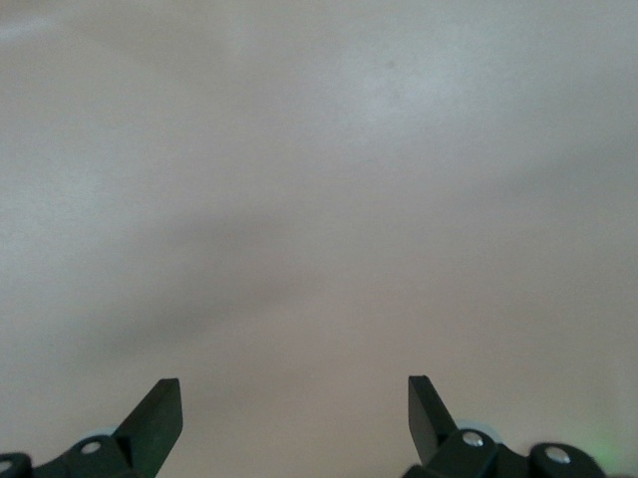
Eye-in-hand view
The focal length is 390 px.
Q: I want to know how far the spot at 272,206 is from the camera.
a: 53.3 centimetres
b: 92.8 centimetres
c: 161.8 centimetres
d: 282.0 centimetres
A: a
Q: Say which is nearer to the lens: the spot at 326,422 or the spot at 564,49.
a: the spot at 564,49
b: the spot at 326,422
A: a
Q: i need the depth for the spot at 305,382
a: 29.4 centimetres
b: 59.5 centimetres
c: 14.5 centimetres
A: b
